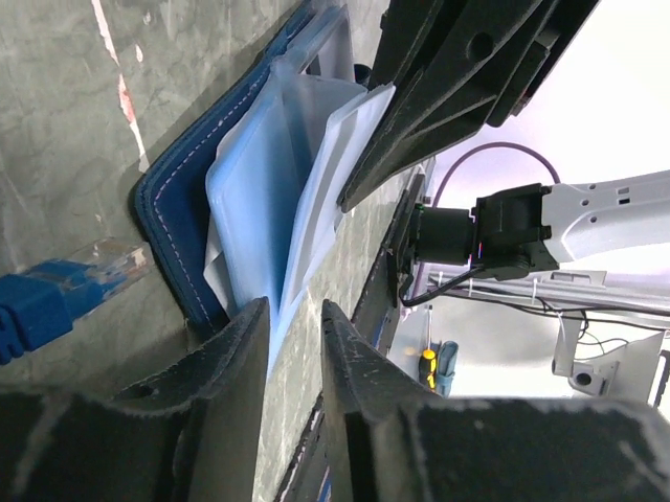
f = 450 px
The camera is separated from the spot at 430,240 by 48.7 centimetres.
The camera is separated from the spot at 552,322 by 106.9 centimetres.
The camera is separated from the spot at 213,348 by 9.6 centimetres.
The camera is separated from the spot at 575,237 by 41.4 centimetres.
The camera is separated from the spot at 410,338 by 67.4 centimetres.
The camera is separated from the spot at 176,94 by 11.6 centimetres.
